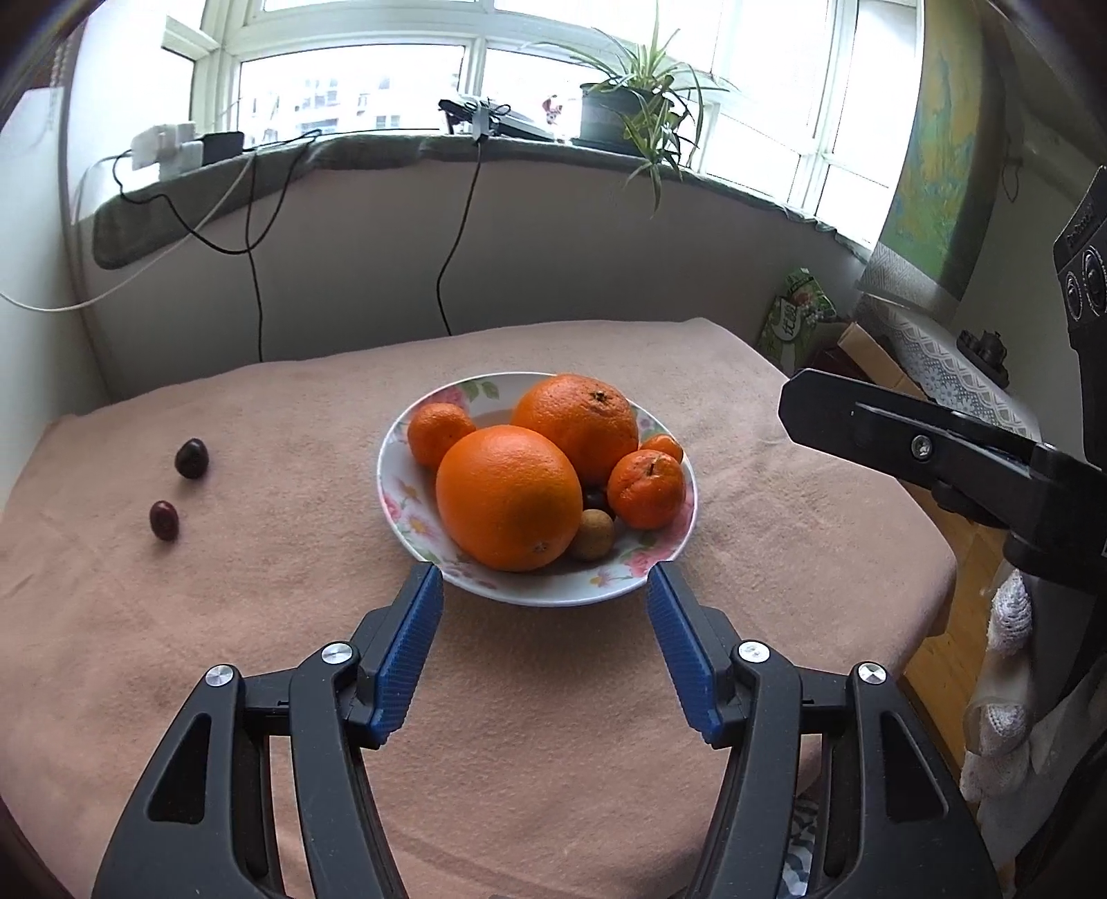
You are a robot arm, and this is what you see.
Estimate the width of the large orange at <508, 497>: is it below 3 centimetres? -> No.
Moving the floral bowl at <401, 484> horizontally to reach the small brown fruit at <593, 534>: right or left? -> Right.
